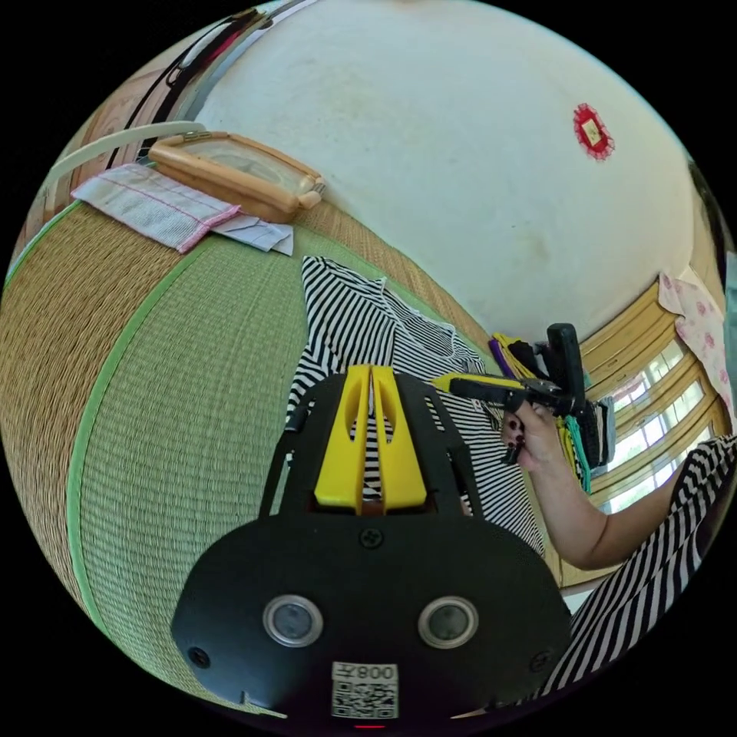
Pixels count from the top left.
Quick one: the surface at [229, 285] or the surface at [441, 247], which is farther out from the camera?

the surface at [441, 247]

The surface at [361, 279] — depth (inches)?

19.4 inches

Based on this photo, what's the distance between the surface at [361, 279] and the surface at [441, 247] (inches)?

25.9 inches

